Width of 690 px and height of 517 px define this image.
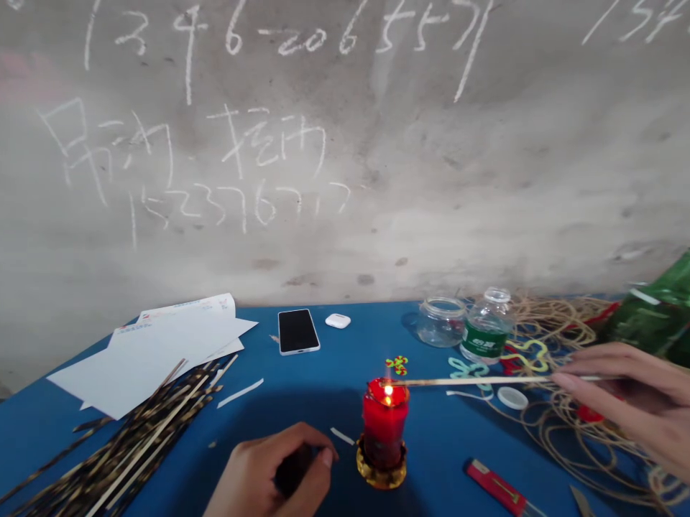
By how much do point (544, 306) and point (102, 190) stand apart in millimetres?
1072

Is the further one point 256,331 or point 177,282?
point 177,282

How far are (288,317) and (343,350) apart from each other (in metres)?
0.183

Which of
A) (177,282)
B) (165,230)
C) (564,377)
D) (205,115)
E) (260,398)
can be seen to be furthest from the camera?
(177,282)

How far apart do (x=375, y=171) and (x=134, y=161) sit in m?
0.525

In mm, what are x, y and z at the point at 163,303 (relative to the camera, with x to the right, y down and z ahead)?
(-539, 178, 634)

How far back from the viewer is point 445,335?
482mm

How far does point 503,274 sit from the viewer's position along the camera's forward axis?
0.666m

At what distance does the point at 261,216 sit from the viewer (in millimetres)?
533

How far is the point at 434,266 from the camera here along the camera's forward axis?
25.04 inches

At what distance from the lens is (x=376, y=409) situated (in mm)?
197

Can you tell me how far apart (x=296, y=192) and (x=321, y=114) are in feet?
0.666

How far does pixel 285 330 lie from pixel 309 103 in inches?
24.61

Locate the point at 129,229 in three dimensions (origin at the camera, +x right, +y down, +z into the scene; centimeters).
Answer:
(-54.0, -9.6, 52.7)

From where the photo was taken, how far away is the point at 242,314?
0.581 metres

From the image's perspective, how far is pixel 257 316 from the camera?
562 millimetres

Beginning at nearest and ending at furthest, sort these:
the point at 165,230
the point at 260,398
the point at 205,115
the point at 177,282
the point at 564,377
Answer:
the point at 564,377, the point at 260,398, the point at 205,115, the point at 165,230, the point at 177,282

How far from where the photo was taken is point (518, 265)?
2.169ft

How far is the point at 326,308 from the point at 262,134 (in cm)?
55.3

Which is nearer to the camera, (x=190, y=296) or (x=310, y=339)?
(x=310, y=339)

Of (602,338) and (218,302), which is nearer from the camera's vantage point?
(602,338)

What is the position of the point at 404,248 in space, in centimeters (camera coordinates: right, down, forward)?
(15.5, -3.5, 60.8)

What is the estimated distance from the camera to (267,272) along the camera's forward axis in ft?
2.007
